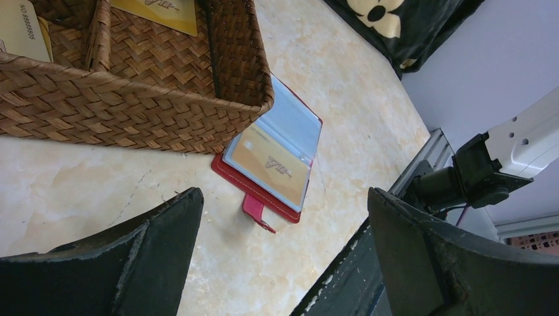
Counting the yellow card located at 171,13 and the tan card located at 259,154, how many lie further right in the image than the tan card located at 259,154: none or one?
Answer: None
Looking through the wrist camera, on which side of the gripper would you not find the yellow card located at 171,13: left or right?
Answer: Right
